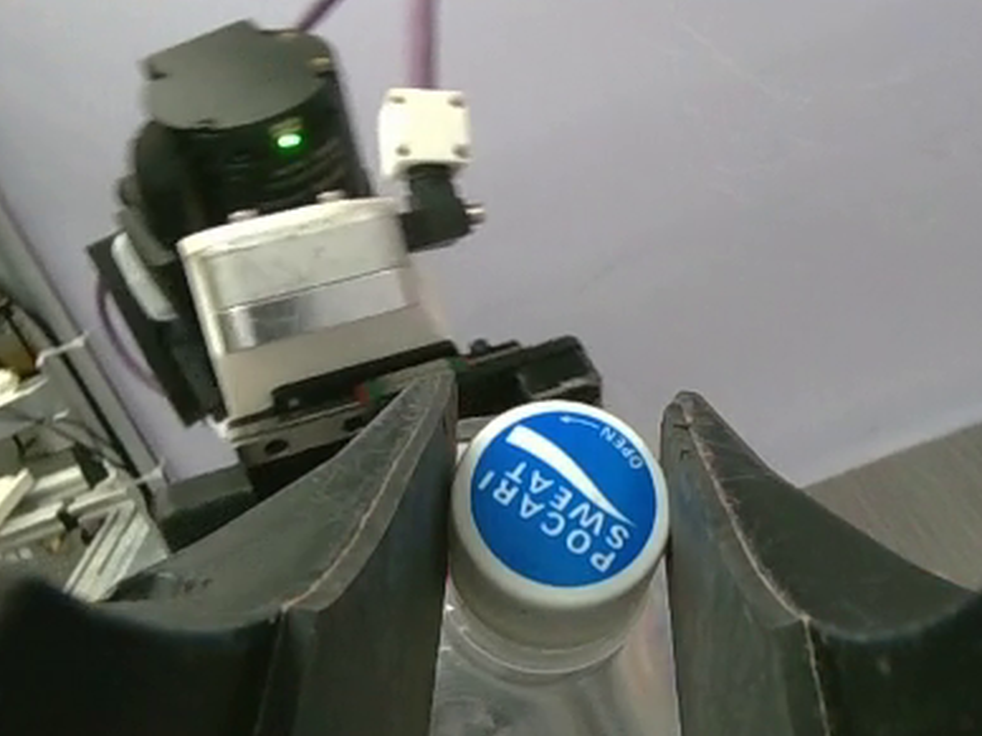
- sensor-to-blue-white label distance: 12.8 cm
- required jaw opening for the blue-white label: 2.4 cm
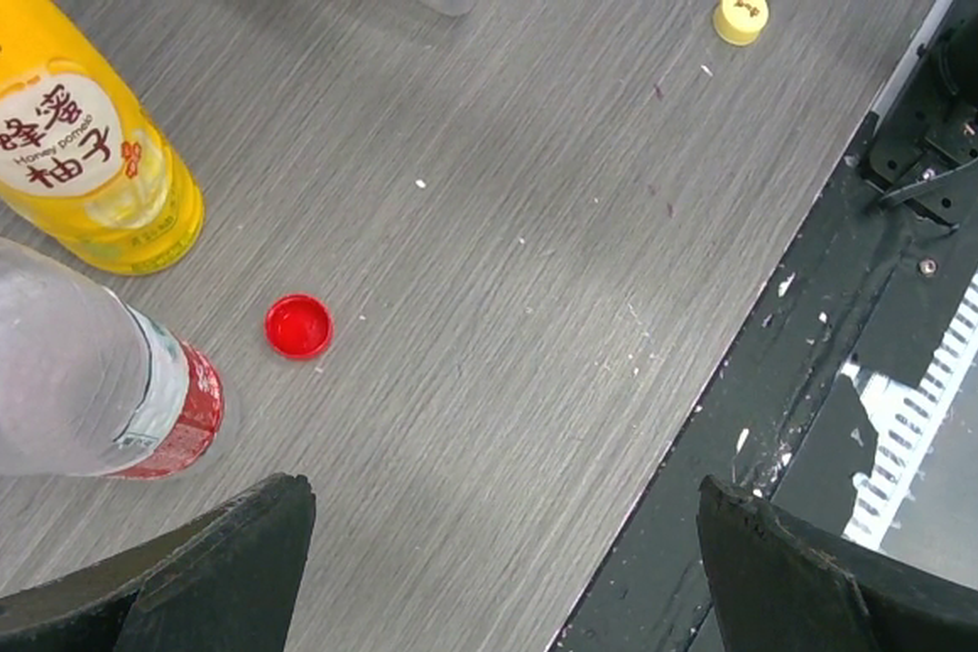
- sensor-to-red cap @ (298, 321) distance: 33.1 cm
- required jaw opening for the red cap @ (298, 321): 3.2 cm
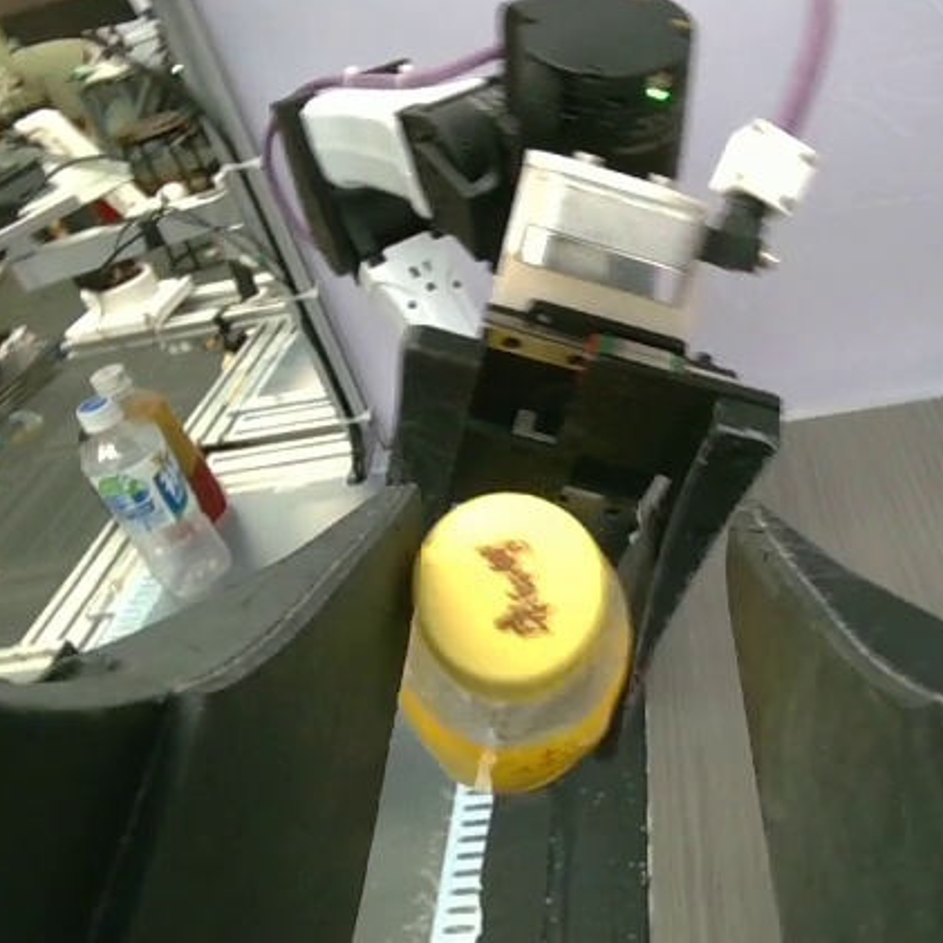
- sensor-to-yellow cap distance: 13.5 cm
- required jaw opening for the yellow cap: 3.1 cm
